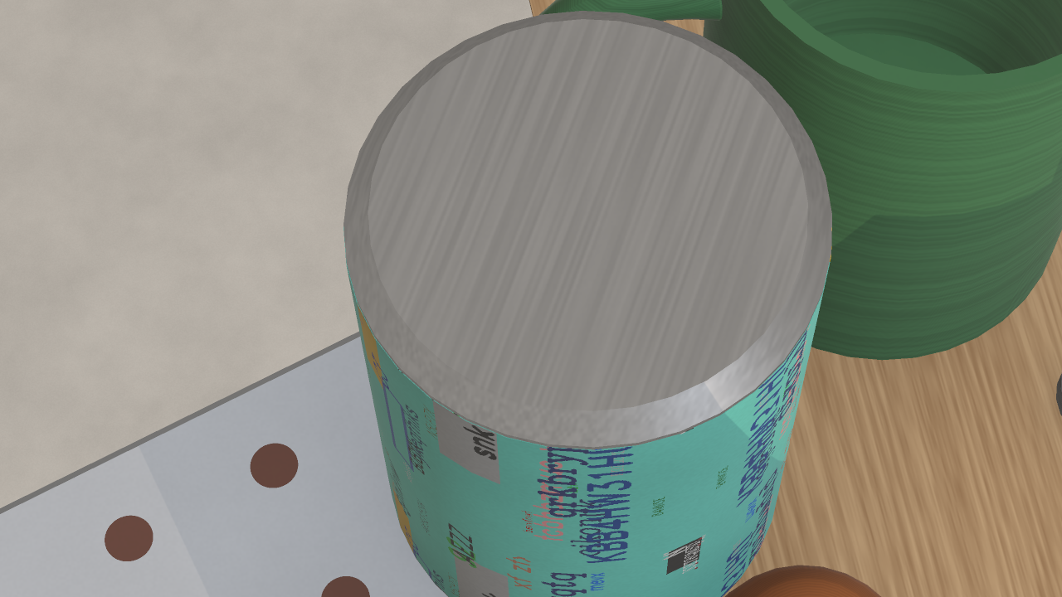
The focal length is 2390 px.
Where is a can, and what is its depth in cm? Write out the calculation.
Pixel: (587, 306)
Endpoints: (354, 303), (820, 303)
Span in pixels = 820 - 354 = 466 px
True span ~ 6.9 cm
Distance = focal length * true span / span in pixels = 2390 * 6.9 / 466 = 35.4 cm
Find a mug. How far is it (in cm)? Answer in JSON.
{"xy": [912, 151], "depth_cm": 39.0}
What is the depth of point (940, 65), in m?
0.49
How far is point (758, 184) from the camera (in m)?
0.36
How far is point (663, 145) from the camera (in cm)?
36.2
